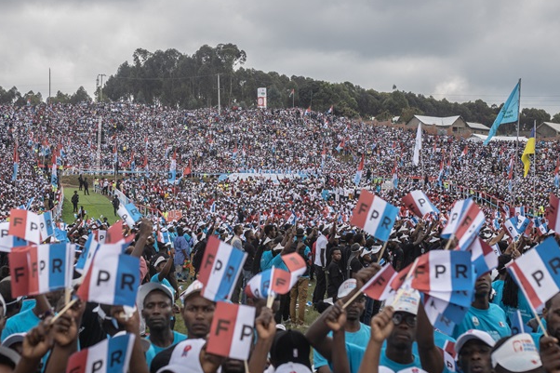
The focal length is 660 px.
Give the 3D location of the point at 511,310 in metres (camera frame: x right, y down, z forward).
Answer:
(2.78, 1.50, 8.23)

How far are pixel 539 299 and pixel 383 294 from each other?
0.88m

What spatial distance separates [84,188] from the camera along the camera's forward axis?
41486 millimetres

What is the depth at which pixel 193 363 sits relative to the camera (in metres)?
3.26

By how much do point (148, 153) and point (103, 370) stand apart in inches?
2166

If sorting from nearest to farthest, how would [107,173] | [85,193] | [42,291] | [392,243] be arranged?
[42,291] < [392,243] < [85,193] < [107,173]

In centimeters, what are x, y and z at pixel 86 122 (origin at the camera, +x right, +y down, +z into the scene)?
(-1890, -629, 6348)

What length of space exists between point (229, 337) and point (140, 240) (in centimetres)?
320

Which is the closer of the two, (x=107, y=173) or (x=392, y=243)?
(x=392, y=243)

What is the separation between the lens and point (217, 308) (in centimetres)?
310

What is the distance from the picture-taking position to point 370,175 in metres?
50.1

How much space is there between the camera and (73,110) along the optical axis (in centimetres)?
6761

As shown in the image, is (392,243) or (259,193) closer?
(392,243)

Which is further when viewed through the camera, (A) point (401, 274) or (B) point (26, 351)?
(A) point (401, 274)

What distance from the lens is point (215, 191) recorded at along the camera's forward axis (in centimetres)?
4149

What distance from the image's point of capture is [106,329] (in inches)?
191

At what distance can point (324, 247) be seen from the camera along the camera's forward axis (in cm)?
1289

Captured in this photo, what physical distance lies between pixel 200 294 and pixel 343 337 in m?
1.55

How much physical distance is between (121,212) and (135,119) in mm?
54566

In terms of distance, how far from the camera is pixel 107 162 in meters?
54.6

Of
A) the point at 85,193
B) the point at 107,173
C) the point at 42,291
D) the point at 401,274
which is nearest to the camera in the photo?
the point at 42,291

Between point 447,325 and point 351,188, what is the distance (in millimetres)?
39599

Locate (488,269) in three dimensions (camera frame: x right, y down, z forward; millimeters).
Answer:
(1591, 636, 5209)
